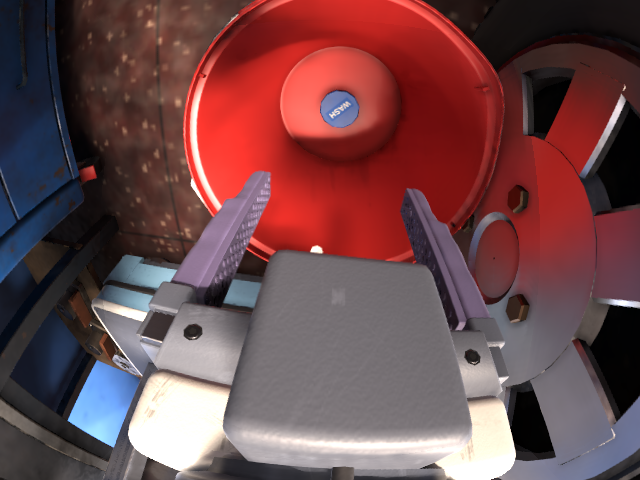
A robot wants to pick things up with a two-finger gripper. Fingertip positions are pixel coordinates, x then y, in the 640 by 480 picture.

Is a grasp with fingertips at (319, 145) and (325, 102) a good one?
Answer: No

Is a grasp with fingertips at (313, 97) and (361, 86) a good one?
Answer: No

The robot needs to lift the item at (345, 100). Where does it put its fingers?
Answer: [[317, 108], [362, 113]]

